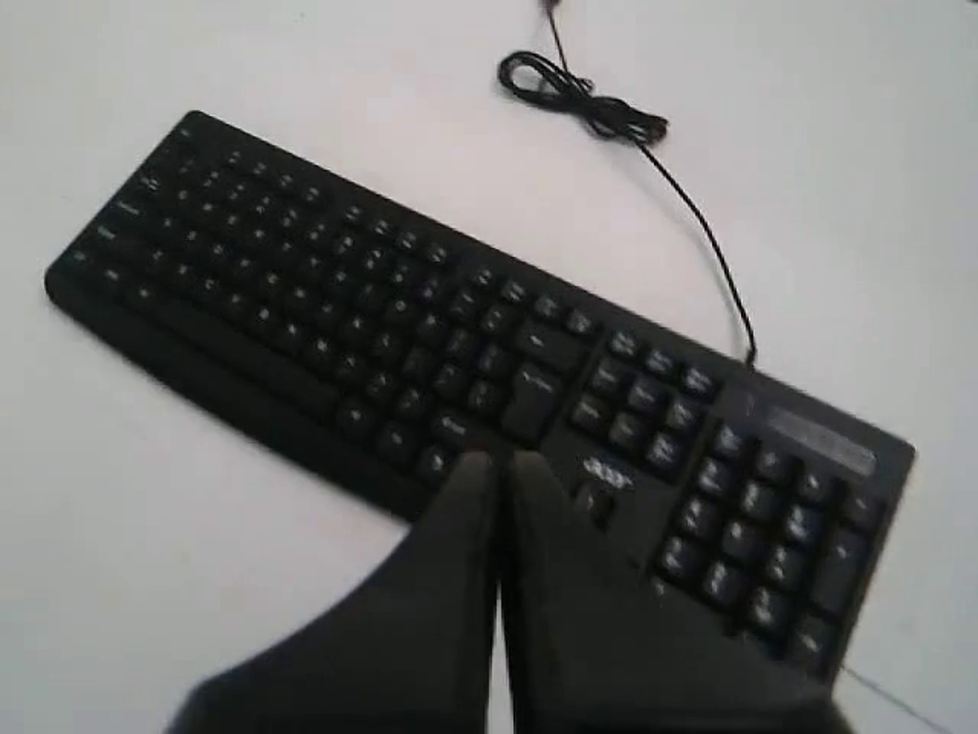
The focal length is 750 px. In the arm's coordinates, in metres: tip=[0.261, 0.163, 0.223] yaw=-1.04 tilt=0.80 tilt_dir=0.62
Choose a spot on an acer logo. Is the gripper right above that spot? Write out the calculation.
Acer logo: pixel (607, 476)
Going straight down, the gripper lands at: (531, 643)
Offset right in the image ~ 0.036 m
Offset up in the image ~ 0.069 m
Image right, in the arm's axes = (cos(yaw), sin(yaw)) = (cos(-1.04), sin(-1.04)) = (0.506, -0.862)
Image up, in the arm's axes = (-sin(yaw), cos(yaw)) = (0.862, 0.506)
Move = offset right * image right + offset up * image up = 0.036 * (0.506, -0.862) + 0.069 * (0.862, 0.506) = (0.078, 0.004) m
Goal = tip + move = (0.261, 0.163) + (0.078, 0.004) = (0.339, 0.167) m
Distance to move = sqrt(0.078**2 + 0.004**2) = 0.078 m
Lined up (within 0.02 m)? 0.078 >= 0.02, so no
